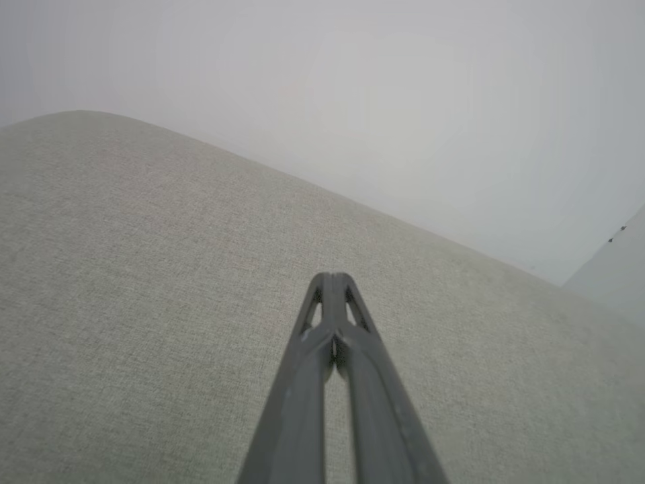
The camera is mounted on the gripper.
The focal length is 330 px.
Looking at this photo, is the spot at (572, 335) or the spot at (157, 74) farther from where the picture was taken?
I'd go with the spot at (157, 74).
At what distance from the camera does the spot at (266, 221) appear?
Close to 350 millimetres.
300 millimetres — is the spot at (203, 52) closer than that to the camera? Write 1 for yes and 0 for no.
0
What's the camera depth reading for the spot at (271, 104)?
Roughly 592 millimetres.
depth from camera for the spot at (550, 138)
603 millimetres, roughly.
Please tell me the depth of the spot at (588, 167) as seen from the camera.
Its depth is about 630 millimetres.
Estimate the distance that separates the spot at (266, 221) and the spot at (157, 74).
It comes to 420 millimetres.
